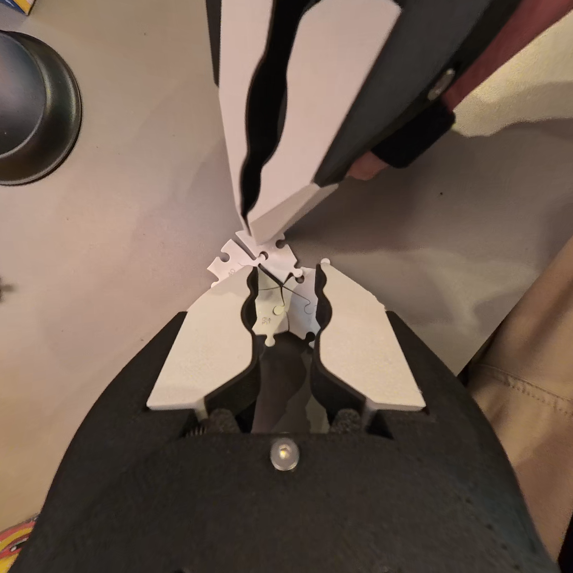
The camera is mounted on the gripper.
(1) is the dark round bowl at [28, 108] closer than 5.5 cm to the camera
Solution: Nope
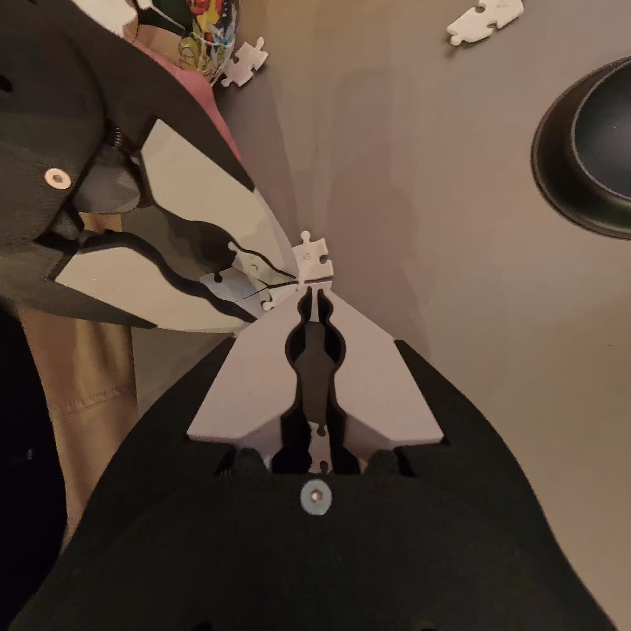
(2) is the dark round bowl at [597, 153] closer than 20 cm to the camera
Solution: Yep
